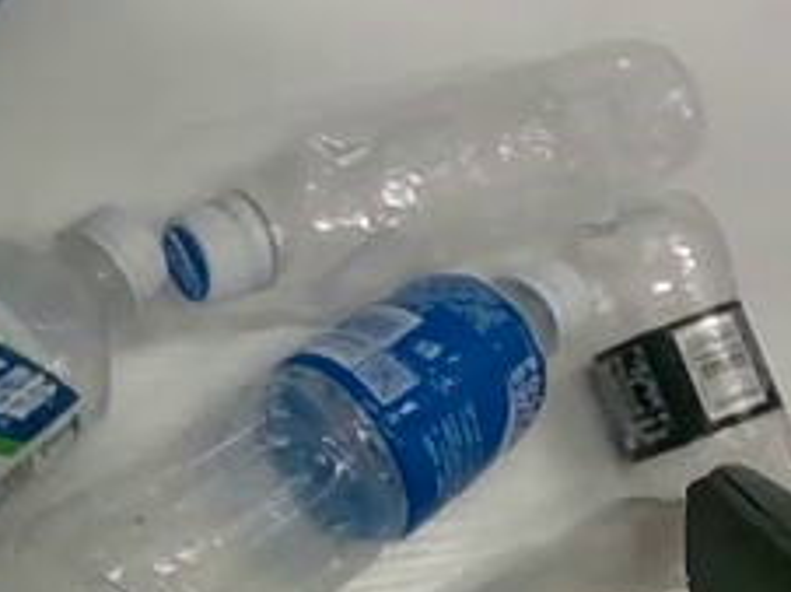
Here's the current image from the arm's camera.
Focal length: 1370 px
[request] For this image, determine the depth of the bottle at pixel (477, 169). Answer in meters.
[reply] 0.442 meters
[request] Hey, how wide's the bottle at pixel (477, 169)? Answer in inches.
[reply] 2.1 inches
